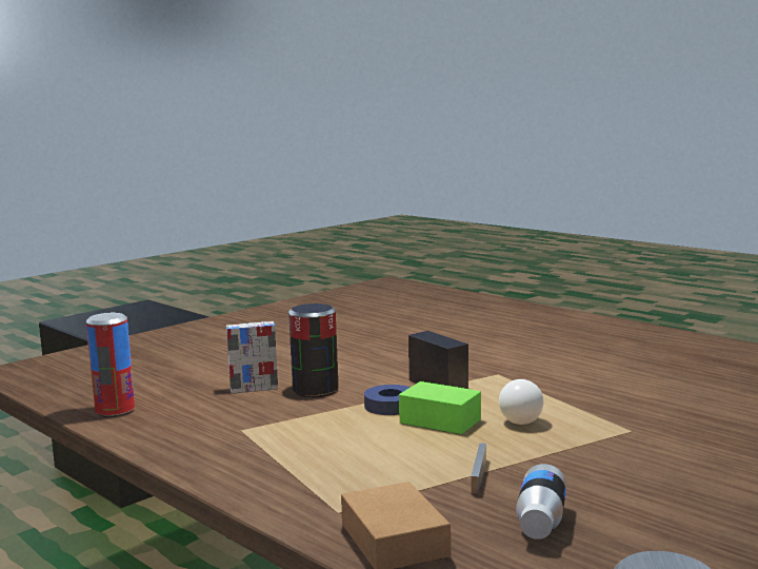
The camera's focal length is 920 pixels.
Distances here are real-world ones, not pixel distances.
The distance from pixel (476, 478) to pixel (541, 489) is 10.5cm.
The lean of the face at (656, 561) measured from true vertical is 90 degrees.
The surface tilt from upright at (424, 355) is 0 degrees.
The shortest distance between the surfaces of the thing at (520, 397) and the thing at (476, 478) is 9.8cm.
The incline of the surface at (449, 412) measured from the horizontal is 90 degrees.
